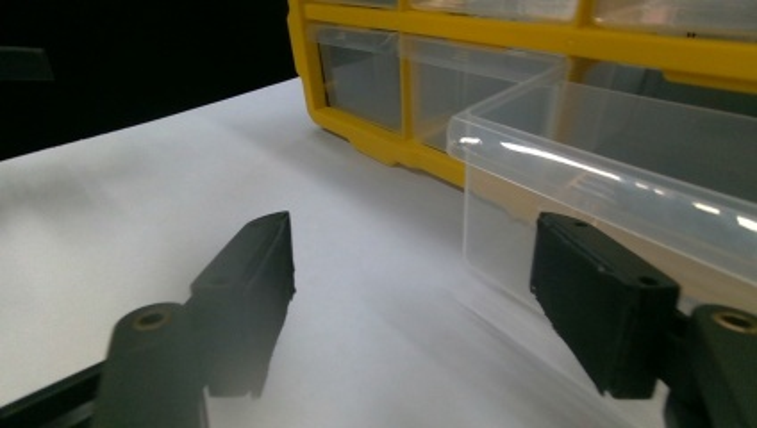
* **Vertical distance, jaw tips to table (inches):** 3.5
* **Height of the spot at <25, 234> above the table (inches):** 0.0
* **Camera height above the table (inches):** 6.3
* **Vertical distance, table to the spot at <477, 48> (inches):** 4.1
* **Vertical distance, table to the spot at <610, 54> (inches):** 4.3
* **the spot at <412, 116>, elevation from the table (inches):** 1.8
